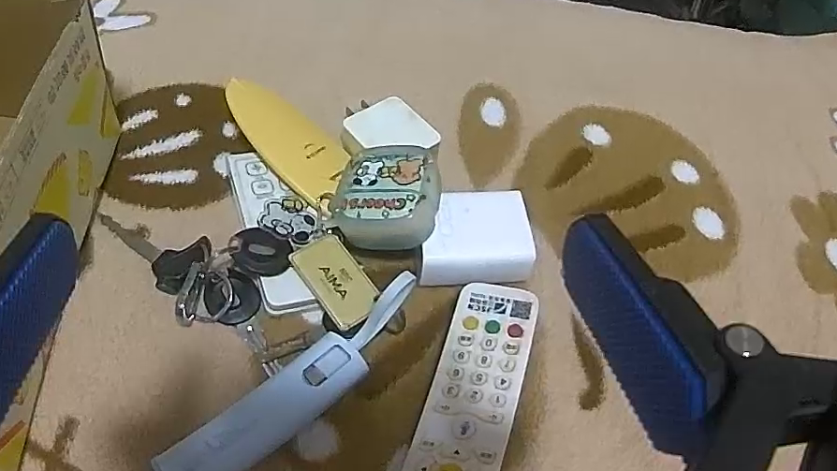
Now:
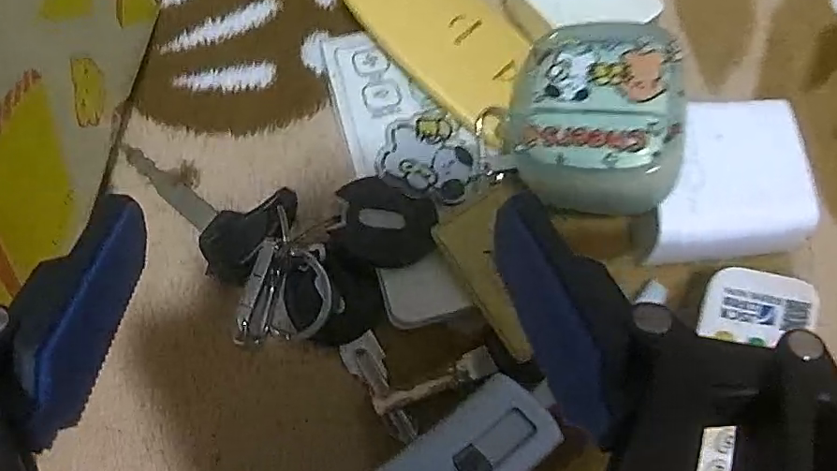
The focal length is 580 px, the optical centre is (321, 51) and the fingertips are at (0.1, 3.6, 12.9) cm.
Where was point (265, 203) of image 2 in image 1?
[192, 245]
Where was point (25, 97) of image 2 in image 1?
[58, 169]
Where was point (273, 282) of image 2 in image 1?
[197, 289]
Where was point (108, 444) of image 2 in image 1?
[87, 388]
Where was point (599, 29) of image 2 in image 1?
[392, 149]
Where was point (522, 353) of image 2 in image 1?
[345, 324]
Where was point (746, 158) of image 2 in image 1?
[485, 221]
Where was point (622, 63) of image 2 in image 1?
[397, 165]
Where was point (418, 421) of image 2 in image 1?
[283, 362]
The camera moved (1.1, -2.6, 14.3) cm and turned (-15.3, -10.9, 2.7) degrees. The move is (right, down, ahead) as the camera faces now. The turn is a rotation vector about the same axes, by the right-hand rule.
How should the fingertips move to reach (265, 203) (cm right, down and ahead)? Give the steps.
In image 1: (192, 245)
Lens distortion: too large to triangulate
Depth by eye ≈ 18.8 cm
Right of the camera ≈ -1.9 cm
Down from the camera ≈ 5.1 cm
From the fingertips = (right, down, depth) - fingertips = (-1.9, 5.1, 18.8) - (0.1, 3.6, 12.9) = (-2.0, 1.5, 5.9) cm
Between the fingers? no
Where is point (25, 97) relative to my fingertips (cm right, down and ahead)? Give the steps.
In image 1: (58, 169)
Lens distortion: significant, but it mostly cancels in the depth
Without the rotation = (58, 169) rotated by (15.3, 10.9, -2.7) degrees = (188, 18)
Shift in x = 188 - 25 = 163 px
Pixels from centre = 188 - 321 = -133 px
Depth = (focal length * move right - pixels from centre * move ahead) / shift = (580 * 1.1 - (-133) * 14.3) / 163 = (638 - (-1901.9)) / 163 = 2539.9 / 163 = 15.6 cm
Right of the camera ≈ -8.8 cm
Down from the camera ≈ 1.4 cm
From the fingertips = (right, down, depth) - fingertips = (-8.8, 1.4, 15.6) - (0.1, 3.6, 12.9) = (-8.9, -2.2, 2.7) cm
Between the fingers? no
